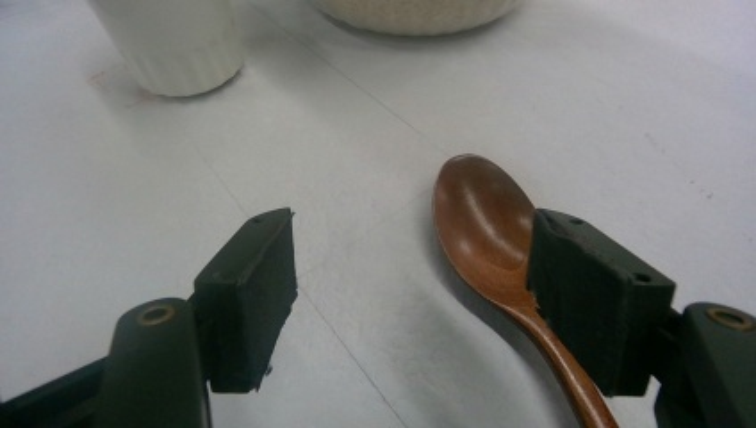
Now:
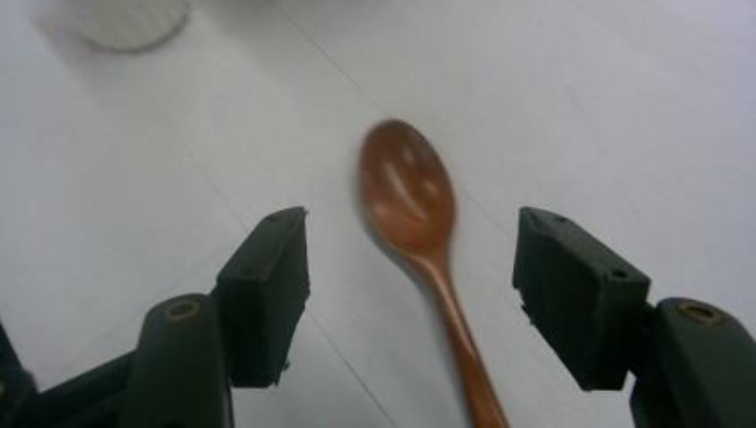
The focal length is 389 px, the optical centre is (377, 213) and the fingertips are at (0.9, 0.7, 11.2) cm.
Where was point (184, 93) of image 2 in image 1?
[231, 136]
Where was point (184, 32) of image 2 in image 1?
[236, 85]
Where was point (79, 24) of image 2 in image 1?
[134, 70]
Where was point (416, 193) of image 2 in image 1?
[506, 231]
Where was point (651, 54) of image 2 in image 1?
[728, 106]
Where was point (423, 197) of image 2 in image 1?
[519, 235]
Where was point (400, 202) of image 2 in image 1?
[487, 240]
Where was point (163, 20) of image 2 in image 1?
[220, 71]
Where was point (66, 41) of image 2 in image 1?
[116, 92]
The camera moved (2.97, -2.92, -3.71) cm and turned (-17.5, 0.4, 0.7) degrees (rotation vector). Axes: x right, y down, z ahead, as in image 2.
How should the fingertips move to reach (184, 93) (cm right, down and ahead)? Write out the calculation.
In image 1: (231, 136)
Lens distortion: small
Corrected for the turn = (231, 136) rotated by (17.5, -0.4, -0.7) degrees = (209, 2)
Shift in y = 2 - 93 = -91 px
Pixels from centre = 2 - 213 = -211 px
Depth = (focal length * move down - pixels from centre * move ahead) / shift = (389 * (-2.92) - (-211) * (-3.71)) / (-91) = (-1135.88 - 782.81) / (-91) = -1918.69 / (-91) = 21.1 cm
Right of the camera = (x - centre x) * depth / focal length = (184 - 377) * 21.1 / 389 = -10.5 cm
Down from the camera = (y - centre y) * depth / focal length = (93 - 213) * 21.1 / 389 = -6.5 cm
From the fingertips = (right, down, depth) - fingertips = (-10.5, -6.5, 21.1) - (0.9, 0.7, 11.2) = (-11.4, -7.2, 9.9) cm
If I closed now, would that point be between the fingertips? no
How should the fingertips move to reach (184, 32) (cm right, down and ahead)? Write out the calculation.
In image 1: (236, 85)
Lens distortion: small
Corrected for the turn = (236, 85) rotated by (17.5, -0.4, -0.7) degrees = (206, -65)
Shift in y = -65 - 32 = -97 px
Pixels from centre = -65 - 213 = -278 px
Depth = (focal length * move down - pixels from centre * move ahead) / shift = (389 * (-2.92) - (-278) * (-3.71)) / (-97) = (-1135.88 - 1031.38) / (-97) = -2167.26 / (-97) = 22.3 cm
Right of the camera = (x - centre x) * depth / focal length = (184 - 377) * 22.3 / 389 = -11.1 cm
Down from the camera = (y - centre y) * depth / focal length = (32 - 213) * 22.3 / 389 = -10.4 cm
From the fingertips = (right, down, depth) - fingertips = (-11.1, -10.4, 22.3) - (0.9, 0.7, 11.2) = (-12.0, -11.1, 11.1) cm
If I closed now, would that point be between the fingertips? no
